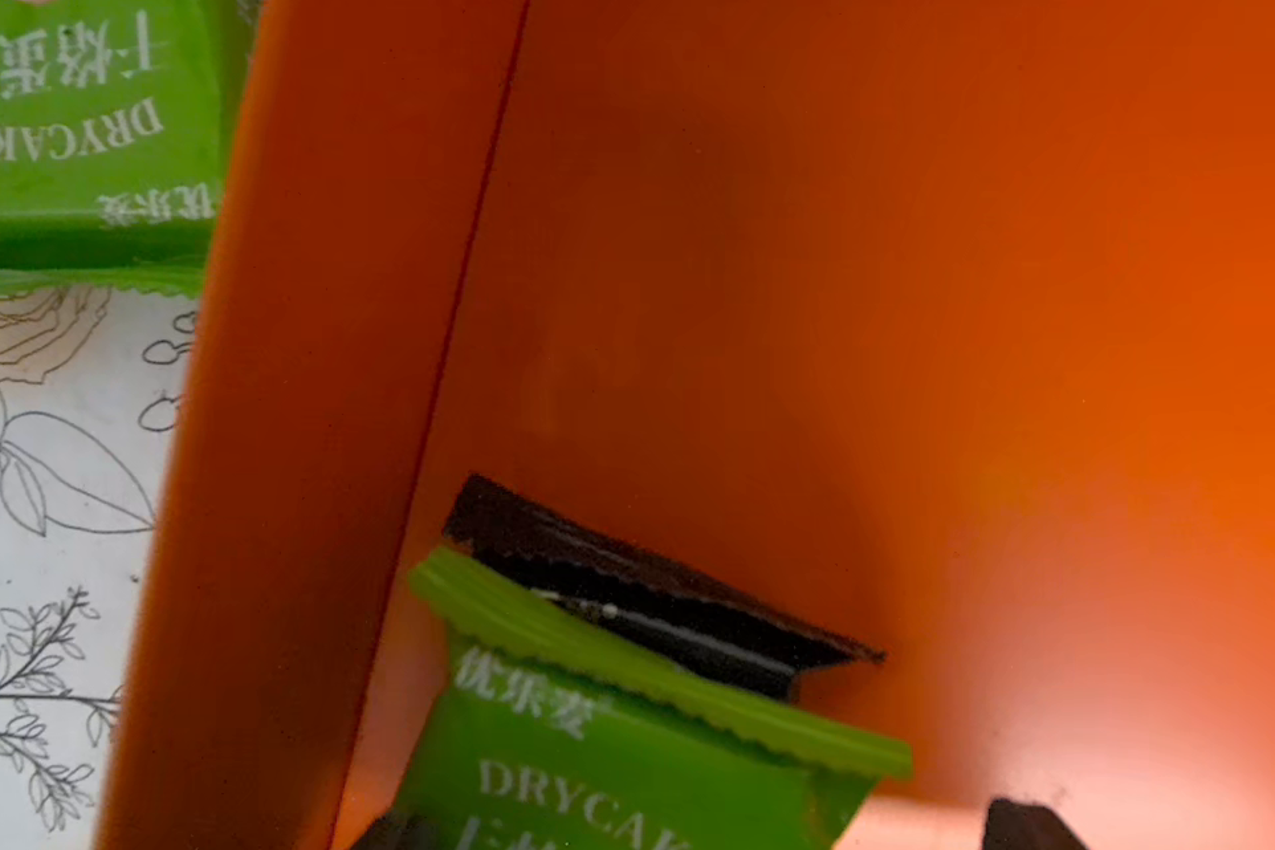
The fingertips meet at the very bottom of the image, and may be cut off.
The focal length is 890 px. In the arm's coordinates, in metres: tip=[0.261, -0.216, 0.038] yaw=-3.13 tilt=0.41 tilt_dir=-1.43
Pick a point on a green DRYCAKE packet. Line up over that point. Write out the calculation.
Green DRYCAKE packet: pixel (651, 768)
Going straight down, the gripper lands at: (692, 842)
Gap right in the image ≈ -0.004 m
Gap up in the image ≈ 0.011 m
Image right, in the arm's axes = (cos(yaw), sin(yaw)) = (cos(-3.13), sin(-3.13)) = (-1.000, -0.012)
Image up, in the arm's axes = (-sin(yaw), cos(yaw)) = (0.012, -1.000)
Move = gap right × image right + gap up × image up = -0.004 × (-1.000, -0.012) + 0.011 × (0.012, -1.000) = (0.004, -0.011) m
Target = tip + move = (0.261, -0.216) + (0.004, -0.011) = (0.265, -0.227) m
Length of the move = √(0.004² + (-0.011)²) = 0.012 m
Already lined up (within 0.02 m)? 0.012 < 0.02, so yes
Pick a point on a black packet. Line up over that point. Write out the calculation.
Black packet: pixel (651, 609)
Going straight down, the gripper lands at: (692, 842)
Gap right in the image ≈ -0.006 m
Gap up in the image ≈ 0.020 m
Image right, in the arm's axes = (cos(yaw), sin(yaw)) = (cos(-3.13), sin(-3.13)) = (-1.000, -0.012)
Image up, in the arm's axes = (-sin(yaw), cos(yaw)) = (0.012, -1.000)
Move = gap right × image right + gap up × image up = -0.006 × (-1.000, -0.012) + 0.020 × (0.012, -1.000) = (0.006, -0.020) m
Target = tip + move = (0.261, -0.216) + (0.006, -0.020) = (0.267, -0.236) m
Length of the move = √(0.006² + (-0.020)²) = 0.021 m
Already lined up (within 0.02 m)? 0.021 ≥ 0.02, so no
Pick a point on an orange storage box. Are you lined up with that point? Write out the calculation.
Orange storage box: pixel (1202, 257)
Going straight down, the gripper lands at: (692, 842)
Gap right in the image ≈ 0.064 m
Gap up in the image ≈ 0.058 m
Image right, in the arm's axes = (cos(yaw), sin(yaw)) = (cos(-3.13), sin(-3.13)) = (-1.000, -0.012)
Image up, in the arm's axes = (-sin(yaw), cos(yaw)) = (0.012, -1.000)
Move = gap right × image right + gap up × image up = 0.064 × (-1.000, -0.012) + 0.058 × (0.012, -1.000) = (-0.063, -0.059) m
Target = tip + move = (0.261, -0.216) + (-0.063, -0.059) = (0.198, -0.275) m
Length of the move = √((-0.063)² + (-0.059)²) = 0.086 m
Lined up (within 0.02 m)? 0.086 ≥ 0.02, so no
